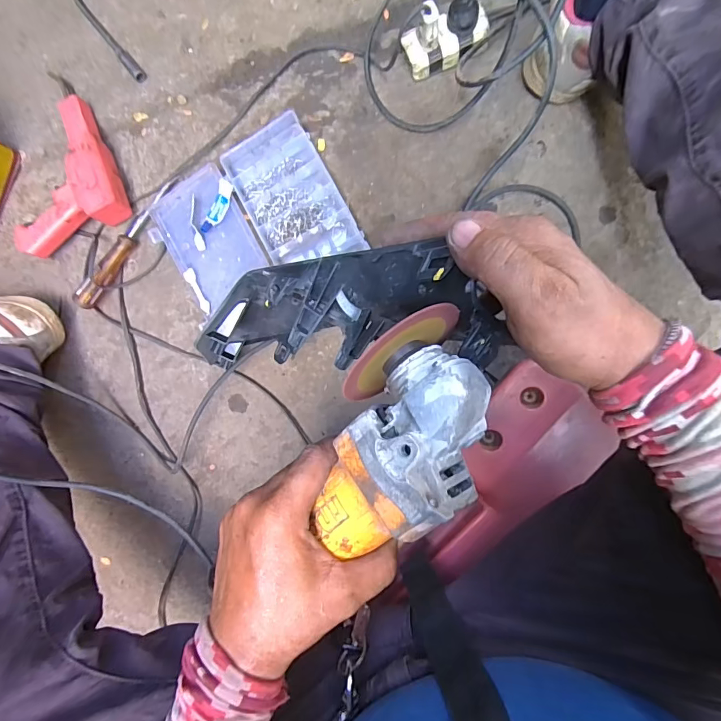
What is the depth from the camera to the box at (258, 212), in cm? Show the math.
Edges: (175, 262), (332, 176)
True size across the line of sight ≈ 21.9 cm
Size in the image = √((332 − 175)² + (262 − 176)²) = 179 px
Focal length ≈ 430 px
Depth = focal length × true size ÷ size in the image = 430 × 21.9 ÷ 179 = 52.6 cm
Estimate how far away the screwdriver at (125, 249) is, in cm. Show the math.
Edges: (178, 176), (80, 307)
True size across the line of sight ≈ 20.6 cm
Size in the image = √((178 − 80)² + (307 − 176)²) = 164 px
Depth = focal length × true size ÷ size in the image = 430 × 20.6 ÷ 164 = 54.0 cm
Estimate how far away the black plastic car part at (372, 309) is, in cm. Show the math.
Edges: (198, 337), (511, 337)
True size across the line of sight ≈ 23.7 cm
Size in the image = 511 − 198 = 313 px
Depth = focal length × true size ÷ size in the image = 430 × 23.7 ÷ 313 = 32.6 cm
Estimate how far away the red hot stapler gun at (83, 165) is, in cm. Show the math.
Edges: (64, 78), (26, 254)
True size across the line of sight ≈ 23.3 cm
Size in the image = √((64 − 26)² + (254 − 78)²) = 180 px
Depth = focal length × true size ÷ size in the image = 430 × 23.3 ÷ 180 = 55.7 cm
